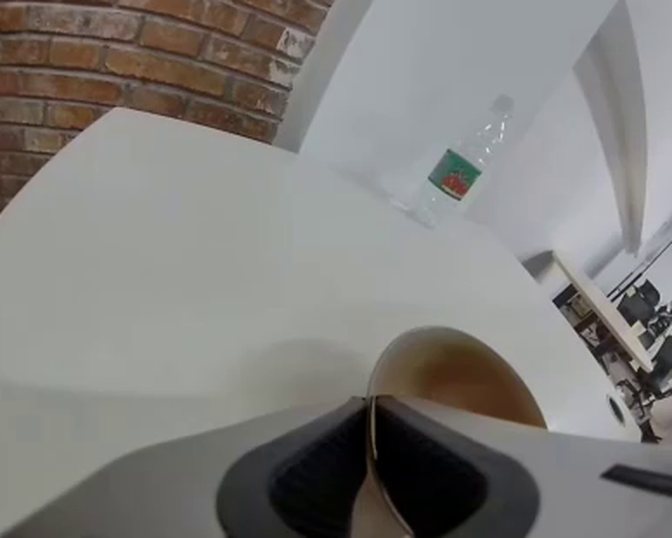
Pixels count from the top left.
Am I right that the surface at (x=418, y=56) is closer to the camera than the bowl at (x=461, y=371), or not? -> no
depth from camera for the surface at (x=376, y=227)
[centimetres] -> 30.3 centimetres
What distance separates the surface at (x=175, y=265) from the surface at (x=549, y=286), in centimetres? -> 208.2 centimetres
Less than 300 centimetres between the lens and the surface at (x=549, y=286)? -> yes
